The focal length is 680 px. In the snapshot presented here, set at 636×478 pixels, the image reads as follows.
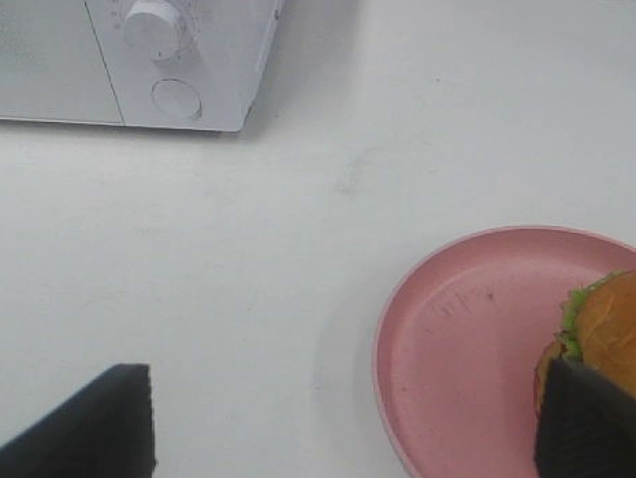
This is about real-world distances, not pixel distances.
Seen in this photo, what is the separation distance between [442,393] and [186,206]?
0.760 ft

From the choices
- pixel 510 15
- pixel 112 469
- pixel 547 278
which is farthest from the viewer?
pixel 510 15

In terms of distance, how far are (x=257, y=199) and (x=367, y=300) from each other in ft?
0.40

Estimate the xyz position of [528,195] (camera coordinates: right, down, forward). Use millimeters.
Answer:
(156, -32, 500)

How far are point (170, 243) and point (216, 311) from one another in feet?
0.23

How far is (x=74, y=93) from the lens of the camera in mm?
524

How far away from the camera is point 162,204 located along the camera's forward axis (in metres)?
0.51

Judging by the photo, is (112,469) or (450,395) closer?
(112,469)

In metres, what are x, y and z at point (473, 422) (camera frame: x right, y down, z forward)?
(0.087, 0.102, 0.377)

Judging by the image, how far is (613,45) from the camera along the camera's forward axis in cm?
62.6

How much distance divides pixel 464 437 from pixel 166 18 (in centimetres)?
31.6

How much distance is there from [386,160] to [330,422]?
0.736ft

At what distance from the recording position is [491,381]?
394mm

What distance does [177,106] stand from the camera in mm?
518

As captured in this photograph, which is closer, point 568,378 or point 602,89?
point 568,378

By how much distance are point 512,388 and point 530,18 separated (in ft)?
1.36

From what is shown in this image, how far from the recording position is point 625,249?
42.5 cm

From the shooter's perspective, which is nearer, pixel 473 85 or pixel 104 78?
pixel 104 78

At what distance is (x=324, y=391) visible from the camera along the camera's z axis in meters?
0.40

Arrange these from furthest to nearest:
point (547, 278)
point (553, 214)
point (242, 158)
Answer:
1. point (242, 158)
2. point (553, 214)
3. point (547, 278)

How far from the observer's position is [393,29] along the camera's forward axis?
653mm

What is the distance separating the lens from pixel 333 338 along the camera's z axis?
16.59 inches

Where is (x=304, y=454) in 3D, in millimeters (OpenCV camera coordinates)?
(-7, 116, 373)
